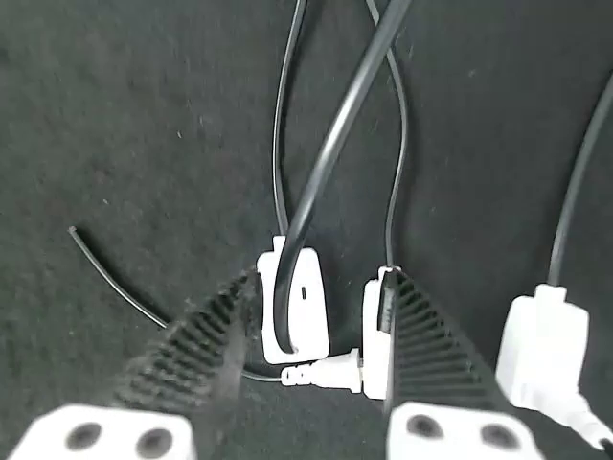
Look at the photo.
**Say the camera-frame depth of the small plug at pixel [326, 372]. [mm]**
about 201 millimeters

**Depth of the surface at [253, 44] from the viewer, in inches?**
about 7.4 inches

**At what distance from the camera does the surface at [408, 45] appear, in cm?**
about 18.7 centimeters

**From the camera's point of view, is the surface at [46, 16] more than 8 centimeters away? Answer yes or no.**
yes

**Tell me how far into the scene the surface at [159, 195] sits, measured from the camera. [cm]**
about 19.8 centimeters

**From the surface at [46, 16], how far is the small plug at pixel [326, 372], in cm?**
about 20.0 centimeters

